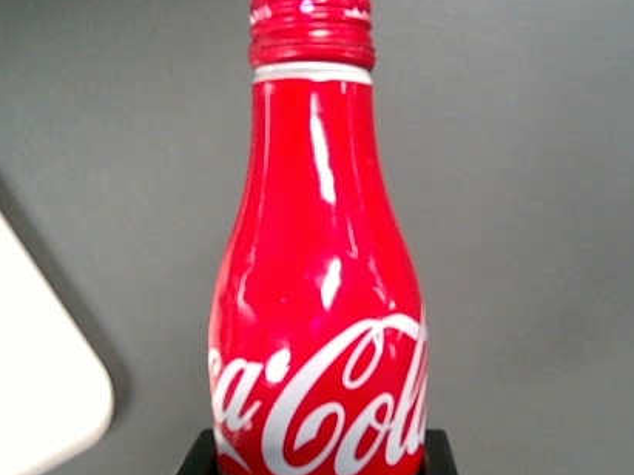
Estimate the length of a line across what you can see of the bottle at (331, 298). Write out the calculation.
Actual size ≈ 4.5 cm
Edges: (213, 298), (420, 298)
Size in the image = 420 - 213 = 207 px
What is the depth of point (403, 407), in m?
0.125
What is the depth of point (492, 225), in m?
0.374
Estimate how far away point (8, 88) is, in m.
0.346
